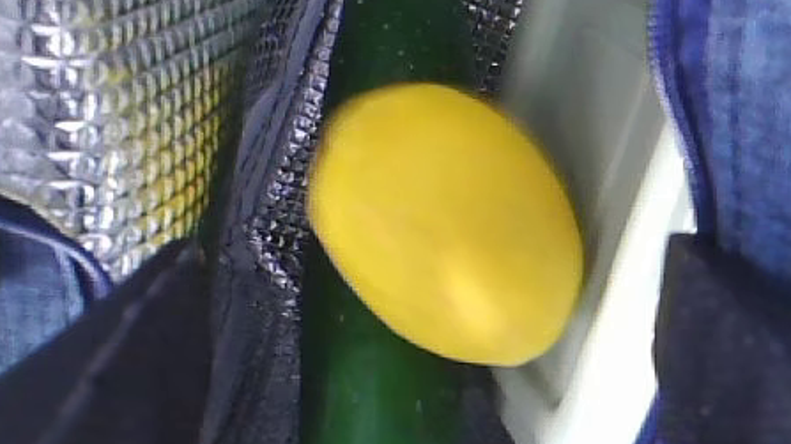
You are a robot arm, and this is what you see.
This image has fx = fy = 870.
TCP correction for the cucumber seen at (x=376, y=430) = left: 0.4 in, down: 2.5 in
the cucumber seen at (x=376, y=430) distance along gripper axis = 1.6 in
